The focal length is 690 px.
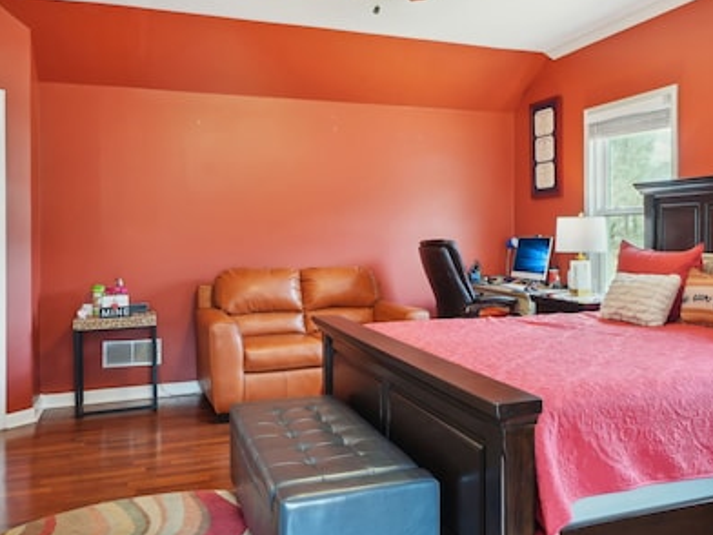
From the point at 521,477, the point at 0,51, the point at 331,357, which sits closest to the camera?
the point at 521,477

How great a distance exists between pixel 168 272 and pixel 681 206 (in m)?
3.66

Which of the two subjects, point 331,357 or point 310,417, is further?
point 331,357

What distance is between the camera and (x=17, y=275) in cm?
463

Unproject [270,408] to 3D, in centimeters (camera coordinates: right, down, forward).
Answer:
(-36, 60, 301)

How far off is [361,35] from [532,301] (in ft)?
7.50

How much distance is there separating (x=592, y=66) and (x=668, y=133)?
37.4 inches

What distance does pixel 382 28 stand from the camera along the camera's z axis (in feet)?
16.0

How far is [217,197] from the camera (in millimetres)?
5416

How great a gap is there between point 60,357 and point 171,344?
742 millimetres

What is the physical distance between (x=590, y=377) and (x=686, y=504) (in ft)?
1.63

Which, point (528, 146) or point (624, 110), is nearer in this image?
point (624, 110)

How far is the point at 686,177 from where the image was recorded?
397 centimetres

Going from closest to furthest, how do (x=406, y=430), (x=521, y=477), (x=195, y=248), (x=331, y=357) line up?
(x=521, y=477) → (x=406, y=430) → (x=331, y=357) → (x=195, y=248)

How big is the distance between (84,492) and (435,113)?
3952 millimetres

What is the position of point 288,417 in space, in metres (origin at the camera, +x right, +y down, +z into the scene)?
(-0.27, 0.61, 2.85)

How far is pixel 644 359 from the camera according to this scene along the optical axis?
237 cm

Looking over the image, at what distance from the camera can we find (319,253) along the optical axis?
18.6ft

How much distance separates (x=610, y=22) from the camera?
4.54 meters

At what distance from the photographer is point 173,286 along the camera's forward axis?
5.36 m

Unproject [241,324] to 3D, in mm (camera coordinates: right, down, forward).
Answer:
(-807, 404, 5014)

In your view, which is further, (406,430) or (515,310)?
(515,310)

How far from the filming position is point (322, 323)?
351cm
